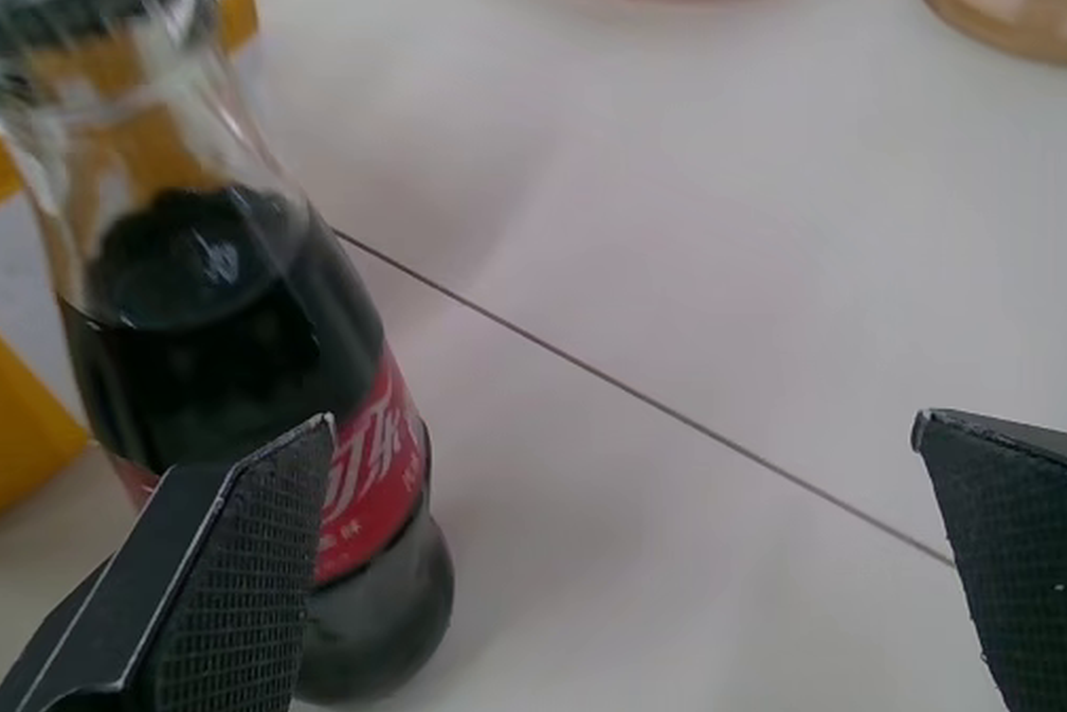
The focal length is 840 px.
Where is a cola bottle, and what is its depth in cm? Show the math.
Pixel: (221, 321)
Edges: (66, 336), (317, 212)
Span in pixels = sqrt((317 - 66)^2 + (336 - 212)^2) = 280 px
Physical span ≈ 4.3 cm
Depth = focal length * physical span / span in pixels = 840 * 4.3 / 280 = 12.9 cm
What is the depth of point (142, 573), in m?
0.065
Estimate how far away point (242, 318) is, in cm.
12.1
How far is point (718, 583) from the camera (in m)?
0.234
